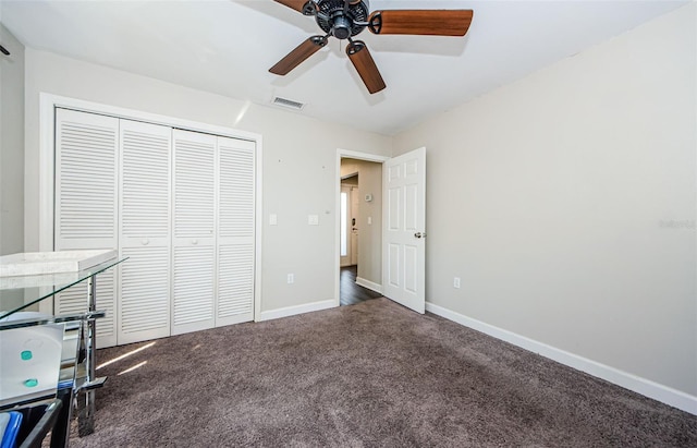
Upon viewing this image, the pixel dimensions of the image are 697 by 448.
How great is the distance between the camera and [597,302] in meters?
1.89

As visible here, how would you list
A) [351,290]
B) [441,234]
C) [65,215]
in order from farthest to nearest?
[351,290], [441,234], [65,215]

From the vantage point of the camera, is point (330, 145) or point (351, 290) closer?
point (330, 145)

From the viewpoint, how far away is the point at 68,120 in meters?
2.12

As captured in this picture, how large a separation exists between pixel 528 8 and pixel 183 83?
111 inches

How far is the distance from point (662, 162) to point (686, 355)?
1189 millimetres

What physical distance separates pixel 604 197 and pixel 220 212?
3332 millimetres

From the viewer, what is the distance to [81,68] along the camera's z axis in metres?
2.13

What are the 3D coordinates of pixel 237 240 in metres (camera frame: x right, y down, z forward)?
(-1.21, 0.18, 2.81)

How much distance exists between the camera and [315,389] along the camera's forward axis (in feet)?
5.63

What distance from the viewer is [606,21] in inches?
66.1

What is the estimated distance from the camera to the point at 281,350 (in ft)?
7.29

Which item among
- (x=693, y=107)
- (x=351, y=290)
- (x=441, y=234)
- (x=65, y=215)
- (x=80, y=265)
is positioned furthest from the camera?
(x=351, y=290)

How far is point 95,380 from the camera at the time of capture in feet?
4.48

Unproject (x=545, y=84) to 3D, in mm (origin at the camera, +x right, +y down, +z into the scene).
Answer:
(1670, -1184, 2176)

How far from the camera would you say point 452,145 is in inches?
117

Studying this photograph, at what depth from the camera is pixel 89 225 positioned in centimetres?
218

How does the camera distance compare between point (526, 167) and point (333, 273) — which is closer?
point (526, 167)

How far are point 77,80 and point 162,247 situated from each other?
1.53 meters

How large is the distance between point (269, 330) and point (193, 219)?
1368 mm

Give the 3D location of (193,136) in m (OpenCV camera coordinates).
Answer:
(-1.56, -0.88, 2.58)

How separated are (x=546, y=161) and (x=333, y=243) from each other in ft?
7.72

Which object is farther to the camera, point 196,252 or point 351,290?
point 351,290
